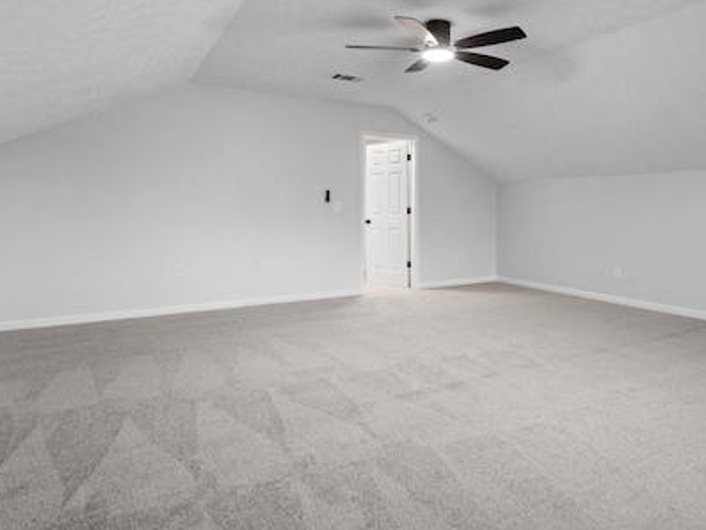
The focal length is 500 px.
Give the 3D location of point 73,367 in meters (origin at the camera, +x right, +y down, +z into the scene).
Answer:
(-1.98, 0.72, 3.98)

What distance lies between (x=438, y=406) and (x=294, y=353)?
154 cm

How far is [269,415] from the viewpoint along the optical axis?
2938 mm

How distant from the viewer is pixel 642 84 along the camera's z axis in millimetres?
3993

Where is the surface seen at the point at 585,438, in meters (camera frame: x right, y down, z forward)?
(1.18, 0.87, 2.46)

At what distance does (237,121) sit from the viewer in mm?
5962

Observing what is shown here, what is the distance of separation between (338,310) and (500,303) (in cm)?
194

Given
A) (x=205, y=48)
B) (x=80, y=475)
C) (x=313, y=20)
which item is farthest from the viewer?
(x=205, y=48)

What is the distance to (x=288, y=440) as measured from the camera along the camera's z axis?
8.60 ft

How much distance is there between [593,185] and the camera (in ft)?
19.6

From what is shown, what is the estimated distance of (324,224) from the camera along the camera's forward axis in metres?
6.53

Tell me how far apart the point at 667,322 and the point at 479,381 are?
2.70 metres

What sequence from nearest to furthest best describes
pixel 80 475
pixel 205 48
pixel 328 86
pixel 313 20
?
pixel 80 475 → pixel 313 20 → pixel 205 48 → pixel 328 86

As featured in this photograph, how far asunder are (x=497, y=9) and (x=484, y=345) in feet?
8.58

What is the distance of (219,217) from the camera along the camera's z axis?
6.01 m

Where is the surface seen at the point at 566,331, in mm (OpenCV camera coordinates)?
(2010, 621, 4511)

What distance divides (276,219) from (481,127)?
281 cm

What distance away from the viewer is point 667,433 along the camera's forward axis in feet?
8.07

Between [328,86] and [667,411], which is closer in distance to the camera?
[667,411]

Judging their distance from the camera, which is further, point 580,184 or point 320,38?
point 580,184

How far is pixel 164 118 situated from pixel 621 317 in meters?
5.37

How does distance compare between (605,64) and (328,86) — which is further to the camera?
(328,86)

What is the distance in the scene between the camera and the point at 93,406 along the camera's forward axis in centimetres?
319
